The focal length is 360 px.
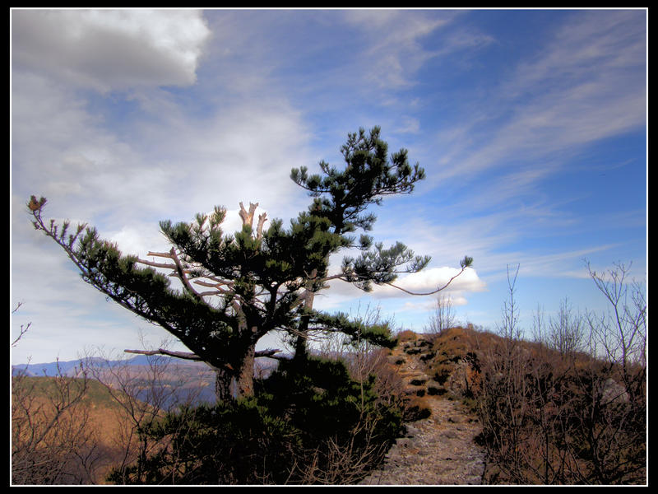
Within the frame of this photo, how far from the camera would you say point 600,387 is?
455 centimetres

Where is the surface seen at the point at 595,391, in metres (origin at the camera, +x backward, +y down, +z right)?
(-4.72, 1.88, 3.47)

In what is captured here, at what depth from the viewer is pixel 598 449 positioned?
4820 mm

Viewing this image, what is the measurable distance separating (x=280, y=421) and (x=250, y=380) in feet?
3.82

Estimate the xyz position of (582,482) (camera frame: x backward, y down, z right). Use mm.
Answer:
(-4699, 3052, 3286)

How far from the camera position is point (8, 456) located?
141 inches

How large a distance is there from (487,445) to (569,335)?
702cm

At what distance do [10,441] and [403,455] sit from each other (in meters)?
9.39

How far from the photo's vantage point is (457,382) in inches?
605

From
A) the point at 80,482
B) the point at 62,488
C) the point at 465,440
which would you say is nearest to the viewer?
the point at 62,488

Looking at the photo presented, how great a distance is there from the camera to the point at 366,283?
9484 mm

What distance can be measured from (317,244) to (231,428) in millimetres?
3965

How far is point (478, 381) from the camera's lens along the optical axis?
1380cm

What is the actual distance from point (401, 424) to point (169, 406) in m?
7.81

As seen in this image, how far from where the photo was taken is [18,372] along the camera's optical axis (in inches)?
282

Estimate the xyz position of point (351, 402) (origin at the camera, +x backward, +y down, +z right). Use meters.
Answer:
(-8.23, 3.52, 0.51)

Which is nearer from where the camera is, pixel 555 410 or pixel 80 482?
pixel 80 482

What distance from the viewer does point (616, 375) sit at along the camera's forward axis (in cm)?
1020

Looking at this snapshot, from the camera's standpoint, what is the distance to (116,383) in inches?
281

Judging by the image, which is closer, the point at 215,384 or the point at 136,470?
the point at 136,470

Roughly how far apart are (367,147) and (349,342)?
555 centimetres

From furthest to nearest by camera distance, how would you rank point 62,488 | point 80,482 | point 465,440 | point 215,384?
point 465,440 → point 215,384 → point 80,482 → point 62,488

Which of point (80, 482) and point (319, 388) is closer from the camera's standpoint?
point (80, 482)
